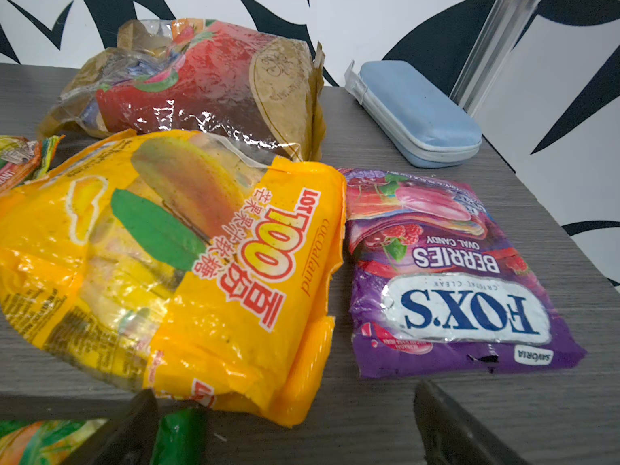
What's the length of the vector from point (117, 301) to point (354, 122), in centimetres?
roughly 30.5 cm
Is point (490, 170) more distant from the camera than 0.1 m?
yes
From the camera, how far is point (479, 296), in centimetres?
roughly 15.7 cm
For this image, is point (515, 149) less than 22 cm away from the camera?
no
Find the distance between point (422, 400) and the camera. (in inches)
roughly 3.5 in
